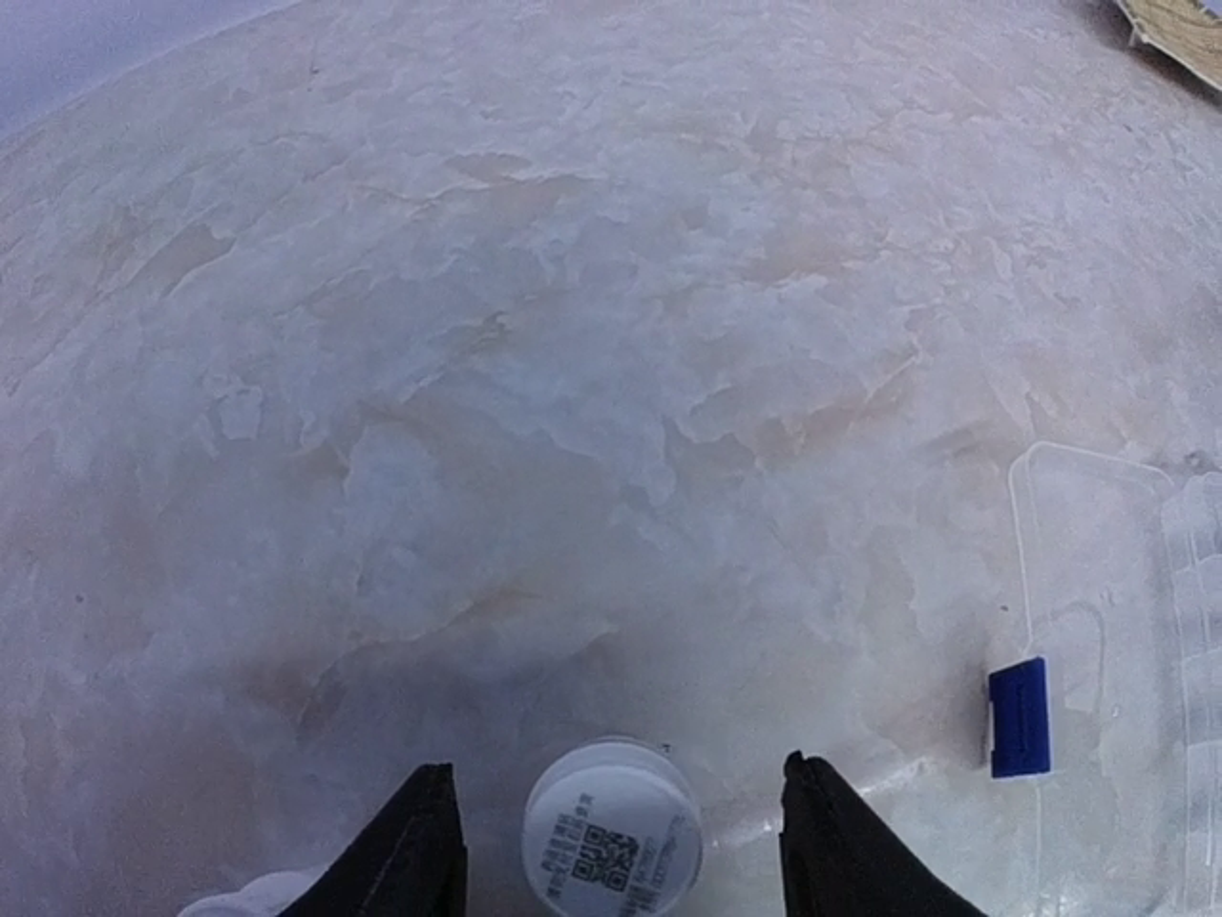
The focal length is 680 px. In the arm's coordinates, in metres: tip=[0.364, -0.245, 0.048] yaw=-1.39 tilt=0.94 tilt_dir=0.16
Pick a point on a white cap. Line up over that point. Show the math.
White cap: pixel (613, 849)
Where the gripper would land: (621, 793)
Error right in the image ≈ -0.001 m
Error up in the image ≈ -0.008 m
Image right, in the arm's axes = (cos(yaw), sin(yaw)) = (cos(-1.39), sin(-1.39)) = (0.180, -0.984)
Image up, in the arm's axes = (-sin(yaw), cos(yaw)) = (0.984, 0.180)
Move = error right × image right + error up × image up = -0.001 × (0.180, -0.984) + (-0.008) × (0.984, 0.180) = (-0.008, 0.000) m
Target = tip + move = (0.364, -0.245) + (-0.008, 0.000) = (0.356, -0.245) m
Distance to move = √((-0.008)² + 0.000²) = 0.008 m
Already lined up (within 0.02 m)? 0.008 < 0.02, so yes
